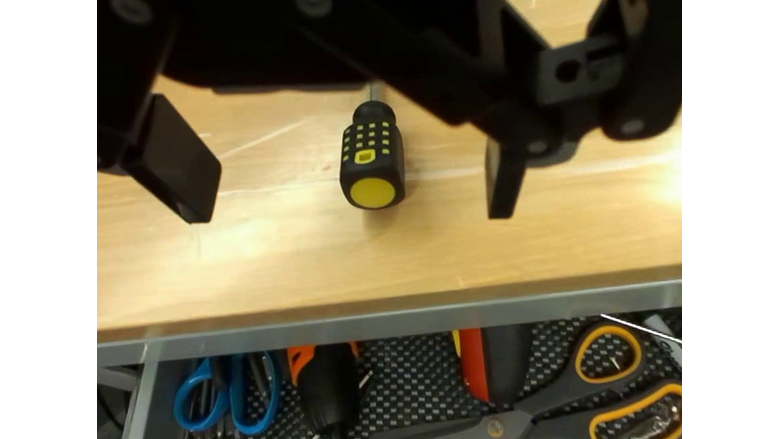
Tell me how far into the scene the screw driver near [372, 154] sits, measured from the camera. 23.9 centimeters
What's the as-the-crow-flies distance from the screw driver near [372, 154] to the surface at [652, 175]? 14.2 centimeters
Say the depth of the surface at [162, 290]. 26.5 centimeters
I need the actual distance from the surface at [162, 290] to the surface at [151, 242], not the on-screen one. 3.2 centimeters
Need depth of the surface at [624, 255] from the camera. 22.7 centimeters
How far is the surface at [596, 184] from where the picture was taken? 24.6 centimeters
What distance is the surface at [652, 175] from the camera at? 24.1 centimeters
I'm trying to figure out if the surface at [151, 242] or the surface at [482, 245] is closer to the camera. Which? the surface at [482, 245]
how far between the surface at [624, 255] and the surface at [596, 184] 4.0 centimeters
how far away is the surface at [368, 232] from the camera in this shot 25.9 centimeters
